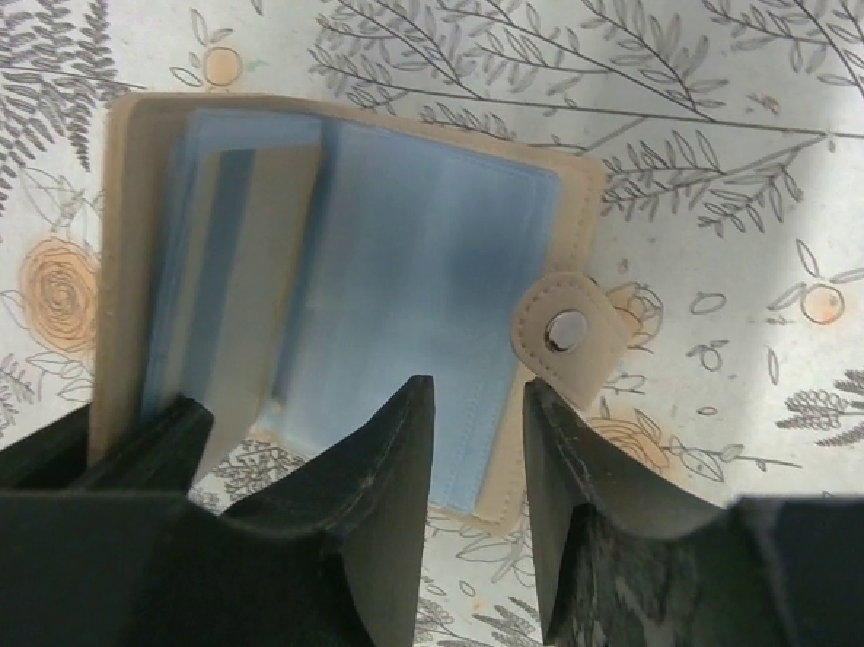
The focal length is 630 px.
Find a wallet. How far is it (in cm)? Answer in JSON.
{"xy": [344, 244], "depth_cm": 17.6}
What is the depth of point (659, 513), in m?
0.072
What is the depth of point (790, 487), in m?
0.156
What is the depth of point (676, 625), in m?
0.044
